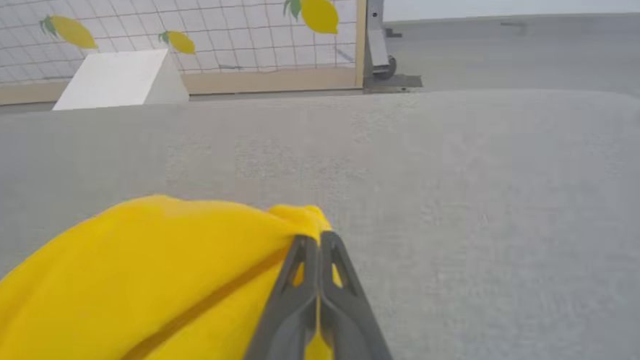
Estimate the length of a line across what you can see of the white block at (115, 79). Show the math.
Physical span ≈ 25.7 cm
Edges: (69, 82), (180, 75)
Apparent span = √((180 − 69)² + (82 − 75)²) = 111 px
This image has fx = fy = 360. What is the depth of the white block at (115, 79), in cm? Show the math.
Depth = focal length × physical span ÷ apparent span = 360 × 25.7 ÷ 111 = 83.4 cm
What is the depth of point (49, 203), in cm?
32.8
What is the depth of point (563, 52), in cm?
96.0
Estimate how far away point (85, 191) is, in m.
0.333
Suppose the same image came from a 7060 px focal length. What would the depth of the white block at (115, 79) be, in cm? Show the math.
Depth = focal length × physical span ÷ apparent span = 7060 × 25.7 ÷ 111 = 1634.6 cm
